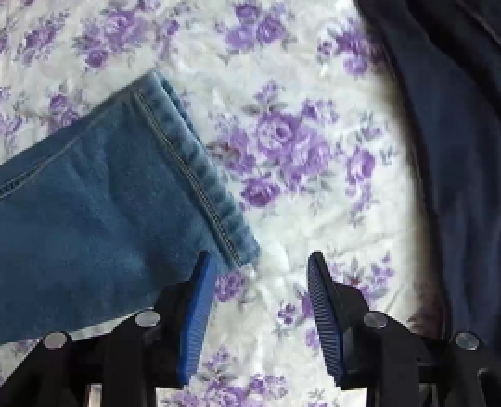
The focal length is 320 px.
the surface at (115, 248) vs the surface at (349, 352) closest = the surface at (349, 352)
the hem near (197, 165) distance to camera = 177 mm
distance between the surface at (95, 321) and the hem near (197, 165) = 123 mm
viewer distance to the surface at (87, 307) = 181 mm
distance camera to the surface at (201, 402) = 173 mm
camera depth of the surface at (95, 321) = 181 mm
